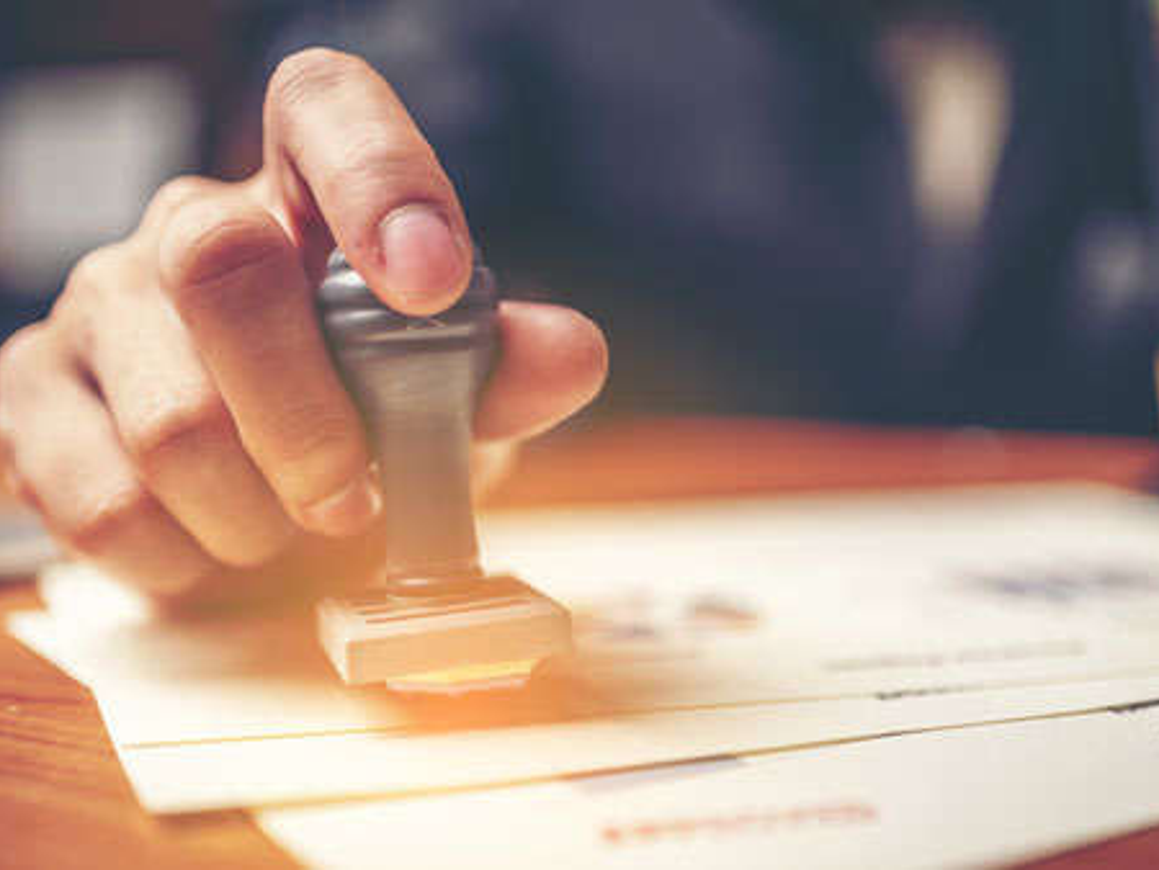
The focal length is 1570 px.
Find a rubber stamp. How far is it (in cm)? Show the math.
Position in the image: (428, 500)
Opposite edges: (336, 253), (454, 691)
Size in pixels = sqrt((454 - 336)^2 + (691 - 253)^2) = 454 px
Real size ≈ 7.8 cm
Distance = focal length * real size / size in pixels = 1570 * 7.8 / 454 = 27.0 cm
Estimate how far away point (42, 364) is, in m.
0.349
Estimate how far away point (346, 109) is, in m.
0.279
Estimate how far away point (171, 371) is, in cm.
30.3
